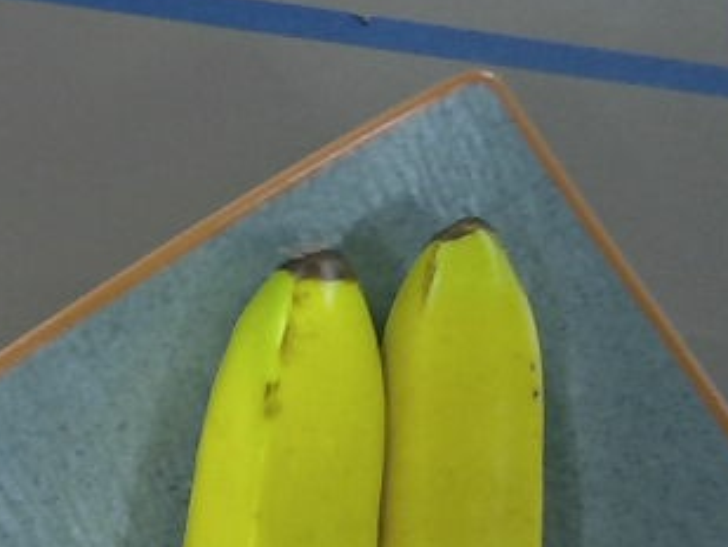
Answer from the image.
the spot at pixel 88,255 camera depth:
29.4 centimeters.
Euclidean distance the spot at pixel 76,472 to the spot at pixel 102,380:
2.0 centimeters.
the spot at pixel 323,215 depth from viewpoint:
25.5 centimeters.
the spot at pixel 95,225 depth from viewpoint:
29.6 centimeters.
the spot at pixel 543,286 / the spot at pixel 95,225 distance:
12.1 centimeters.
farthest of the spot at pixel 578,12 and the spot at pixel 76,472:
The spot at pixel 578,12.
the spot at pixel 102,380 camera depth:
23.3 centimeters.
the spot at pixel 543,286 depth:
26.7 centimeters.
